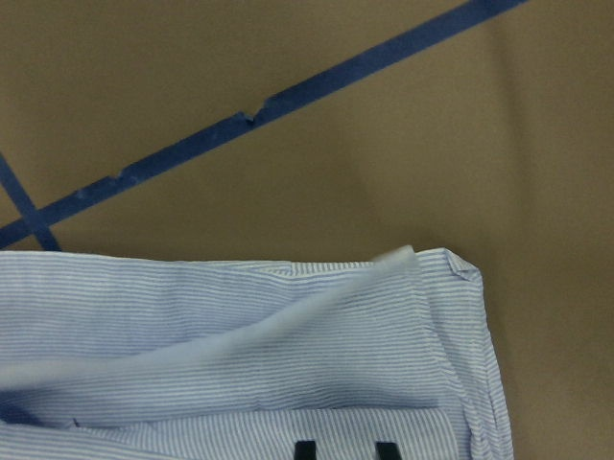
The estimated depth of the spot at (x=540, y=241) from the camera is 204 mm.
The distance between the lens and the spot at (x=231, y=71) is 194 mm.
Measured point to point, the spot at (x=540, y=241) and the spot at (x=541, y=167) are 34 mm apart.
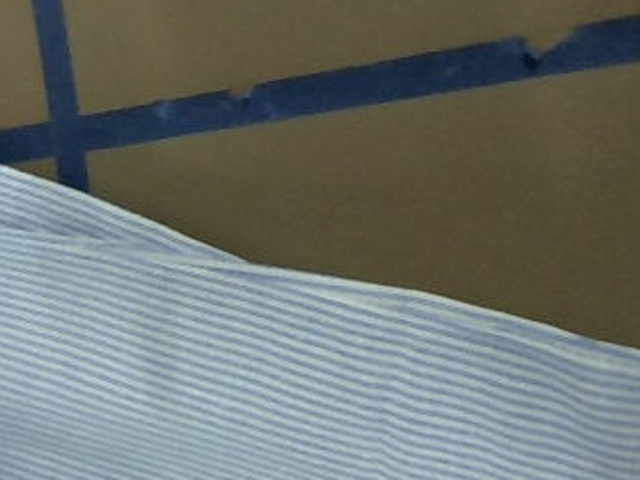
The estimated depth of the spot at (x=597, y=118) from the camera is 195 mm.
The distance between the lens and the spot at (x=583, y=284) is 201 mm.
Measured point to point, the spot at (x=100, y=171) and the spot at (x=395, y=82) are 85 mm apart.
